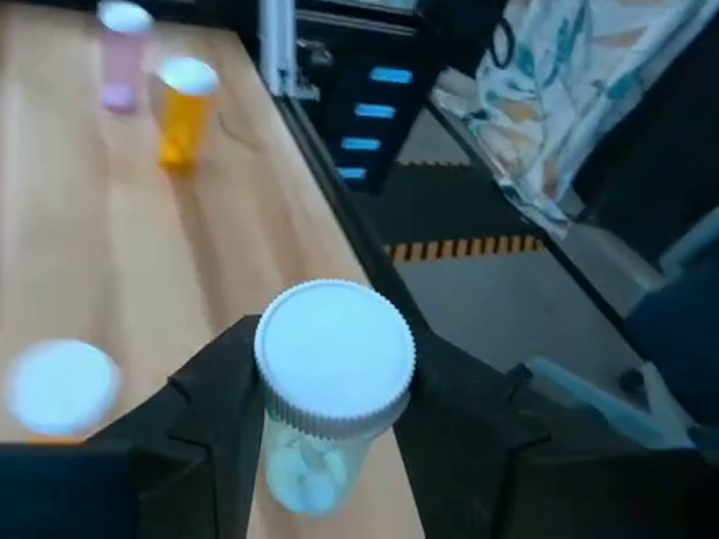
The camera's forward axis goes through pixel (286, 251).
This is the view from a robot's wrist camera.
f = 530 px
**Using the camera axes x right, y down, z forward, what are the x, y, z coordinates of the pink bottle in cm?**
(-9.4, -13.6, 30.7)

